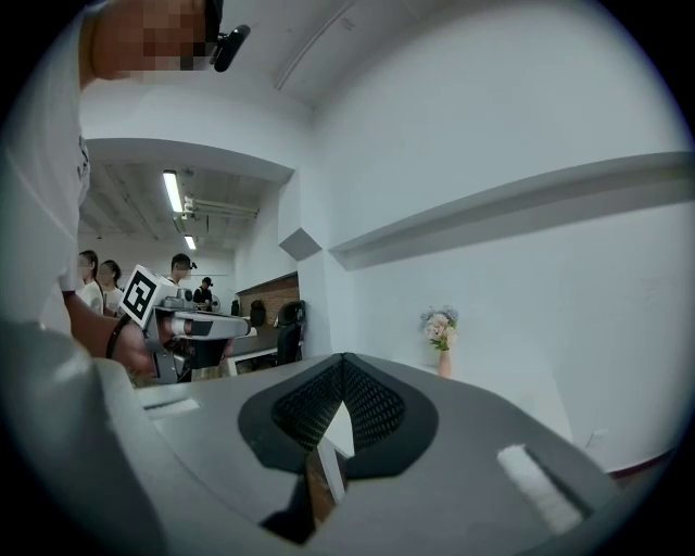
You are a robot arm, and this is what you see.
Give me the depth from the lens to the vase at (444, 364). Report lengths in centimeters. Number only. 62.4
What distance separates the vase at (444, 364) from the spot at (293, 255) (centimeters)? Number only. 128.4
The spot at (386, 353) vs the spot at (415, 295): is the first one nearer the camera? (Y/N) N
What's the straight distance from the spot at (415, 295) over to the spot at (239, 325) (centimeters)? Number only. 80.1
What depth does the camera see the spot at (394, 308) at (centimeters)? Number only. 91.1
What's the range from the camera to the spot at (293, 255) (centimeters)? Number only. 134.5
